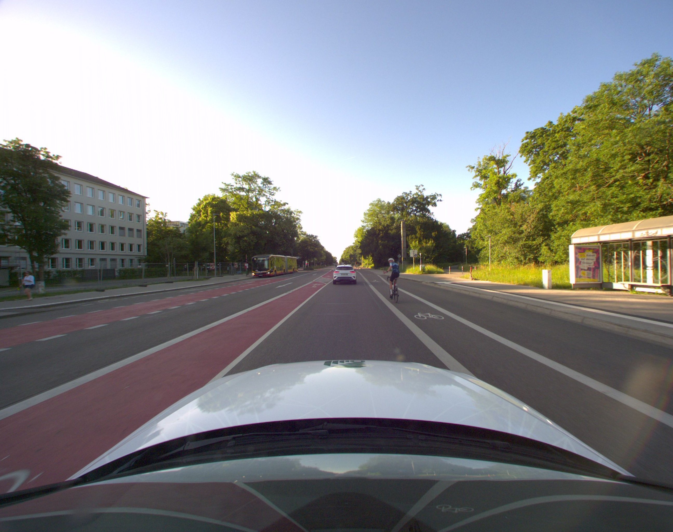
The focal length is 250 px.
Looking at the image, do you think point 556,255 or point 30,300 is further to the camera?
point 556,255

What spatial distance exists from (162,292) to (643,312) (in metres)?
24.7

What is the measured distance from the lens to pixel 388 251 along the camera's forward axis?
206 feet

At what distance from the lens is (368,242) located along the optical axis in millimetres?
62890

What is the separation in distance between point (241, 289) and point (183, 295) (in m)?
3.42

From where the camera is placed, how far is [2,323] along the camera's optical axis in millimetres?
8561

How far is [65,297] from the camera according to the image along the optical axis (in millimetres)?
15251

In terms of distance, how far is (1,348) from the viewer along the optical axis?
510 centimetres

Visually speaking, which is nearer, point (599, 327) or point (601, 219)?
point (599, 327)

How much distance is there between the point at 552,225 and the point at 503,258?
6548mm

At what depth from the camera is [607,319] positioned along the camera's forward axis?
6105 mm

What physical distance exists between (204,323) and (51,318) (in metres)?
7.15

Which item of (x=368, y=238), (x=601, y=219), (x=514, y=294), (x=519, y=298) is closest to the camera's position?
(x=519, y=298)

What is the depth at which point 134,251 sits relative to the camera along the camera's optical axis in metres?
53.8

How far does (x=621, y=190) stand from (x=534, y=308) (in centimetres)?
2181

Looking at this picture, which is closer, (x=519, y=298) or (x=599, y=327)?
(x=599, y=327)

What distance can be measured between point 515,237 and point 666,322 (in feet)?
86.7

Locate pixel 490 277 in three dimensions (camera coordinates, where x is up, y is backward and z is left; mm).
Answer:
(-947, -19409, -11477)

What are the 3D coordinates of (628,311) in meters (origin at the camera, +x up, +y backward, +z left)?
(-1.26, -6.91, -7.88)

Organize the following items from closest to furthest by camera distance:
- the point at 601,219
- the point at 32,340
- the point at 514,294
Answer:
the point at 32,340 → the point at 514,294 → the point at 601,219

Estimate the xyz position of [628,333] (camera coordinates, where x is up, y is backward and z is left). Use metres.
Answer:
(-1.45, -5.40, -6.16)

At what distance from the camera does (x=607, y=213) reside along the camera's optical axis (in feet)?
62.2

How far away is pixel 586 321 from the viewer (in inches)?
251
